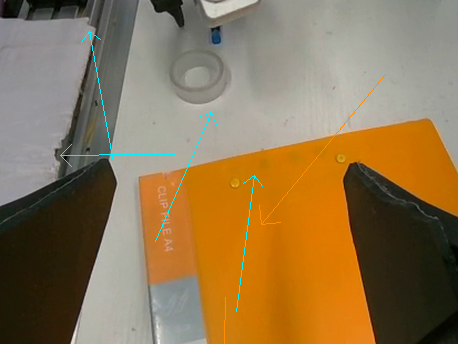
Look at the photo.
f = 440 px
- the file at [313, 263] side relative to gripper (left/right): right
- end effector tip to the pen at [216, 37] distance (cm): 31
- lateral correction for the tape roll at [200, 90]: left
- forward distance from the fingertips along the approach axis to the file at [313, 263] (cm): 4
